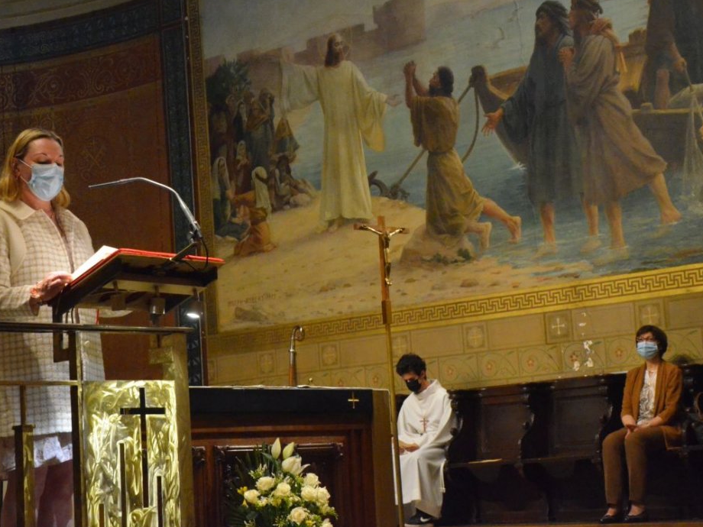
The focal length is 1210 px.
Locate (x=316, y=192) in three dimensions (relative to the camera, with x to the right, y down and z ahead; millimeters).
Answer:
(-304, -624, 10603)

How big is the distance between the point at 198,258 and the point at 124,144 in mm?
8234

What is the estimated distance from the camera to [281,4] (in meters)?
11.0

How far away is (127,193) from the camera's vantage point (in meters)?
11.6

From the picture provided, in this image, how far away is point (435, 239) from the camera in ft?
32.1

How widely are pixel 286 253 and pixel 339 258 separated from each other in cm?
58

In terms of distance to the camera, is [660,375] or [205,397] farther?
[660,375]

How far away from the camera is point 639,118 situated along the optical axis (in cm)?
876

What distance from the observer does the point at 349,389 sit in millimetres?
5559

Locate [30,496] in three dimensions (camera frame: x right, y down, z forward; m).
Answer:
(-0.91, 0.66, 3.47)

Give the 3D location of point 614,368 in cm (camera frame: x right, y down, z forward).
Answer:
(188, 75, 870)

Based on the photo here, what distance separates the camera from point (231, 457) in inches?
204

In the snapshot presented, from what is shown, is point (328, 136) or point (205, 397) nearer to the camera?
point (205, 397)

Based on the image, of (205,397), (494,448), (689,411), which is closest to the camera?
(205,397)

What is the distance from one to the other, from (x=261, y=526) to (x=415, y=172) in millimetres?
5375

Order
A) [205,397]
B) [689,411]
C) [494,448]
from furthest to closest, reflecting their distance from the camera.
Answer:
1. [494,448]
2. [689,411]
3. [205,397]

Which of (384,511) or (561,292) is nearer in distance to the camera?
(384,511)

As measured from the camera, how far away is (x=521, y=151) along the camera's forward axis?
9386 millimetres

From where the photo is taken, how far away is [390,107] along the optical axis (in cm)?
1019

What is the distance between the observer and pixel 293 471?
16.8 ft

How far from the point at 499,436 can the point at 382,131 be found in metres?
2.79

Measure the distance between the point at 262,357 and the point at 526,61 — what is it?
139 inches

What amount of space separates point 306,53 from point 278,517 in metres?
6.58
